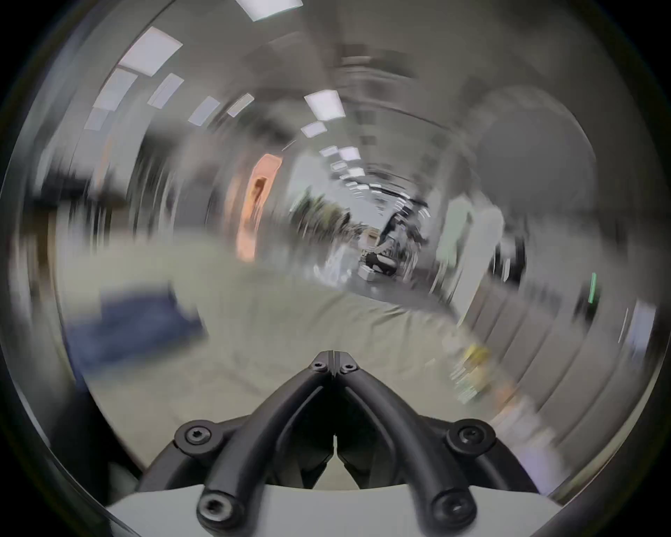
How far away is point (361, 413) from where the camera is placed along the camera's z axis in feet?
0.209

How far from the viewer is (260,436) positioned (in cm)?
4.7

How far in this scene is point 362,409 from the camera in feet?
0.208

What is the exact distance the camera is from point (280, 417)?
2.22 inches

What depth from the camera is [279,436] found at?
0.050 metres

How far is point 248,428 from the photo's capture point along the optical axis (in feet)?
0.162
